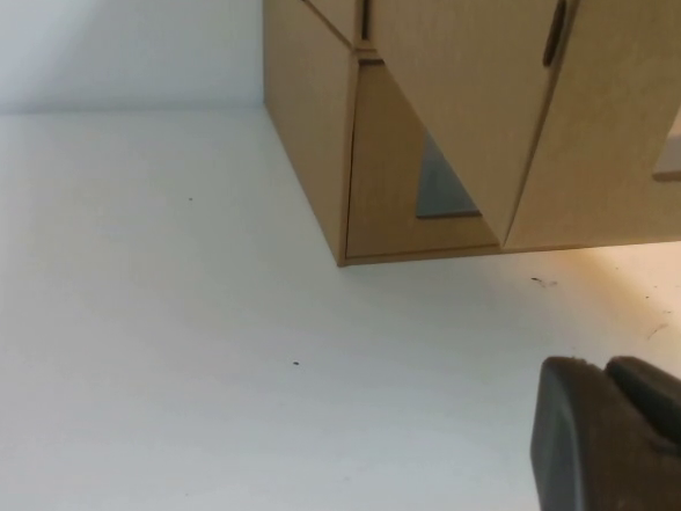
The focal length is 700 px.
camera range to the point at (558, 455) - 10 centimetres
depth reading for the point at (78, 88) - 62 centimetres
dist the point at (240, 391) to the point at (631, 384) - 27 centimetres
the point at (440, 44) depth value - 27 centimetres
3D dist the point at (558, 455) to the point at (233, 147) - 54 centimetres
